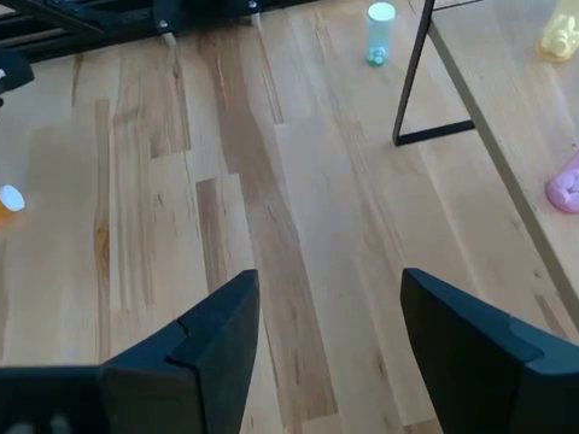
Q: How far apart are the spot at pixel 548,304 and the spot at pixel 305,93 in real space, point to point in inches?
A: 12 inches
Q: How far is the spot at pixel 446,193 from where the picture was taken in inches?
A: 14 inches
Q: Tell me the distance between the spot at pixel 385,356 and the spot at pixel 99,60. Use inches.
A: 18 inches
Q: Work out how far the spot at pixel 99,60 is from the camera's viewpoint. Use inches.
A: 19 inches
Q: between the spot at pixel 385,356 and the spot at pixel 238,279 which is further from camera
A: the spot at pixel 385,356
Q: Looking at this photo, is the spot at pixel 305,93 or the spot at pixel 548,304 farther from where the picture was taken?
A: the spot at pixel 305,93
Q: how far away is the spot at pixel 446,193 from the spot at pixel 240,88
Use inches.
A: 10 inches
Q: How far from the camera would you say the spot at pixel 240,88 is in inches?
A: 17 inches
